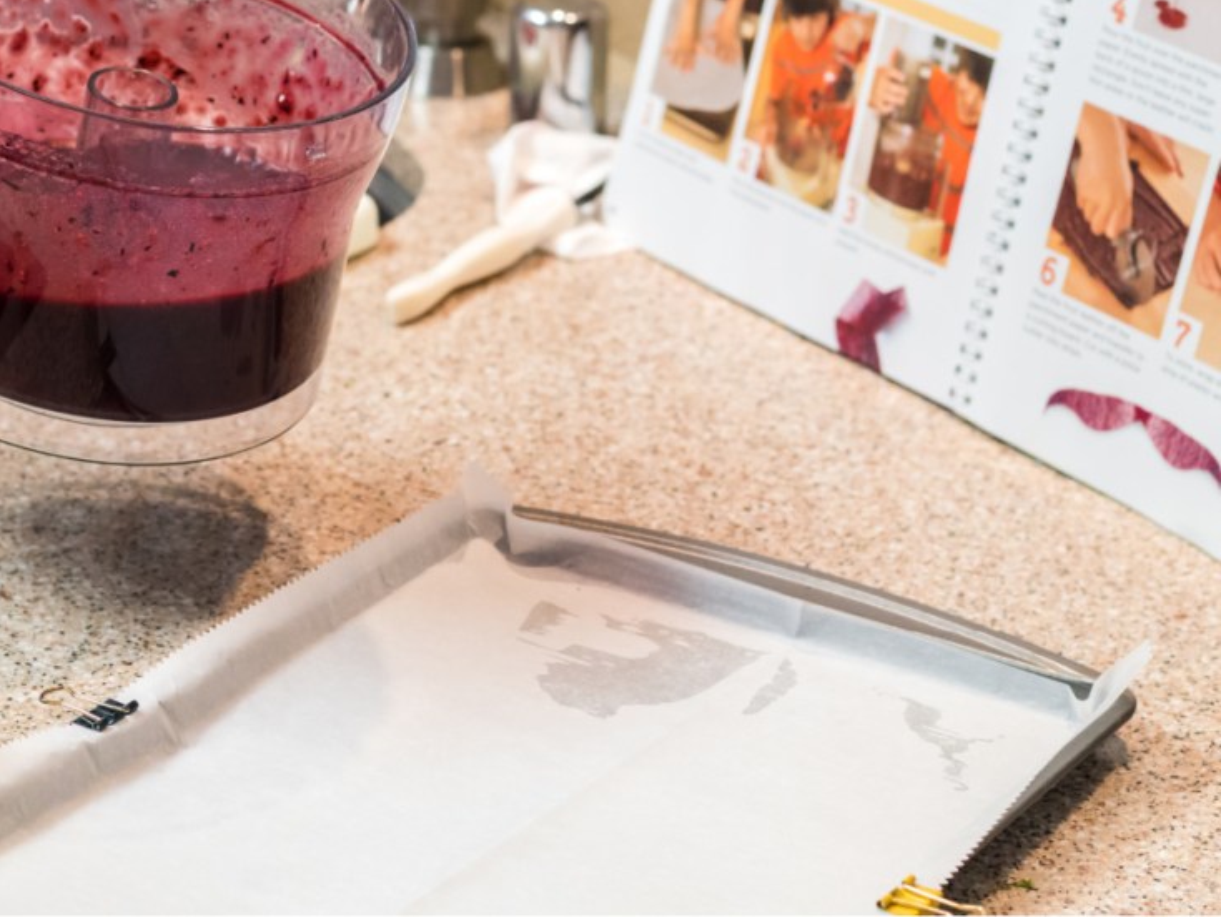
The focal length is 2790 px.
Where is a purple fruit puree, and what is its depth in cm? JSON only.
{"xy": [115, 200], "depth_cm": 94.8}
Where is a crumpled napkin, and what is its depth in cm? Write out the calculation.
Location: (559, 172)
Edge pixels: (511, 127), (619, 252)
Apparent size = √((619 − 511)² + (252 − 127)²) = 165 px
Physical size ≈ 8.0 cm
Depth = focal length × physical size / apparent size = 2790 × 8.0 / 165 = 135.3 cm
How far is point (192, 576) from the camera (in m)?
1.076
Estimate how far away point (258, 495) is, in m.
1.126
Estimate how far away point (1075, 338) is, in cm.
116.0
